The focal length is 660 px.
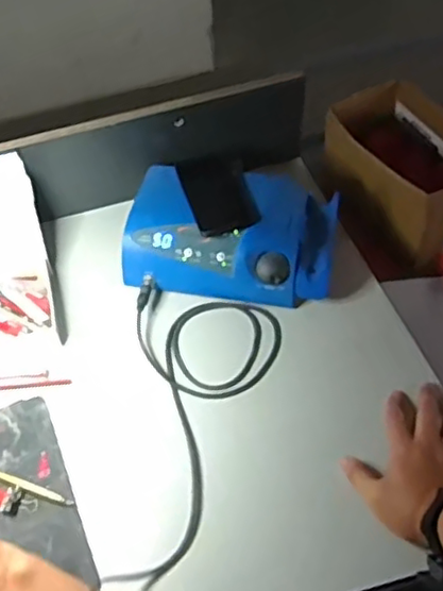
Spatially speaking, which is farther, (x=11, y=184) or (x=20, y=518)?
(x=11, y=184)

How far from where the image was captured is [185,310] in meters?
0.856

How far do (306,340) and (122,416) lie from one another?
0.237 m

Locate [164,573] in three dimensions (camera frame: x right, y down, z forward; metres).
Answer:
(-0.058, 0.263, 0.669)

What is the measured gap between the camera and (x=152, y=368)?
2.630 ft

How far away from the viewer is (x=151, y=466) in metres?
0.734

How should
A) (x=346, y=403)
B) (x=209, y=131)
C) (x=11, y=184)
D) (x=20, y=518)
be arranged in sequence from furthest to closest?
(x=209, y=131)
(x=11, y=184)
(x=346, y=403)
(x=20, y=518)

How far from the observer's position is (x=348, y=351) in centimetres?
81.6

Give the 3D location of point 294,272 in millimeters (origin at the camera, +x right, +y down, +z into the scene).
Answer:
(89, -31, 843)

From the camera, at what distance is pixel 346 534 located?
695 mm

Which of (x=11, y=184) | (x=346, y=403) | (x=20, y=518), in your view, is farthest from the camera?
(x=11, y=184)

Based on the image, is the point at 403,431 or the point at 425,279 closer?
the point at 403,431

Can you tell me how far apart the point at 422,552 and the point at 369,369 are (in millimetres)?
203

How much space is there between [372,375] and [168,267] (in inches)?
10.92

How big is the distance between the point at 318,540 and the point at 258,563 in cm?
6.4

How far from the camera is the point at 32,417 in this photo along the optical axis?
2.534ft

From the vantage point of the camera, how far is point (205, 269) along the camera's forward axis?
33.37 inches

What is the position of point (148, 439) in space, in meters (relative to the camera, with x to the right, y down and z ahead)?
(-0.084, 0.156, 0.753)

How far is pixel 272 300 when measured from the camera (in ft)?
2.789

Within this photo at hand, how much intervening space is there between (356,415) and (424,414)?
0.072m

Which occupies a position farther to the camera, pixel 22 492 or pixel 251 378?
pixel 251 378

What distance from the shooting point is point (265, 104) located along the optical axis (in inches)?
37.73

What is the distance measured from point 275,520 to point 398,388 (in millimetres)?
205
